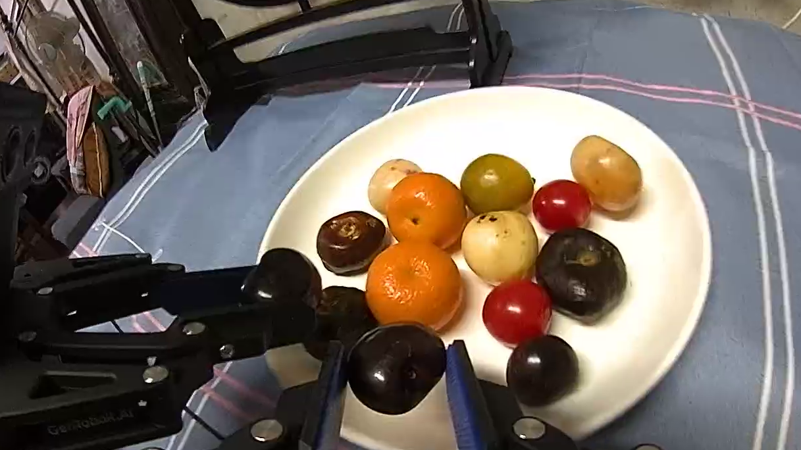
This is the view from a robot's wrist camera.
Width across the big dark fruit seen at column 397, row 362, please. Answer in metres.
0.026 m
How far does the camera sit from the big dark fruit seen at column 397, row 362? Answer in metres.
0.118 m
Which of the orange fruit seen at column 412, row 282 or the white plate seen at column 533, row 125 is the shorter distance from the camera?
the orange fruit
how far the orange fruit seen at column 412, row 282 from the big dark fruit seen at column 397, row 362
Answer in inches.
2.7 in
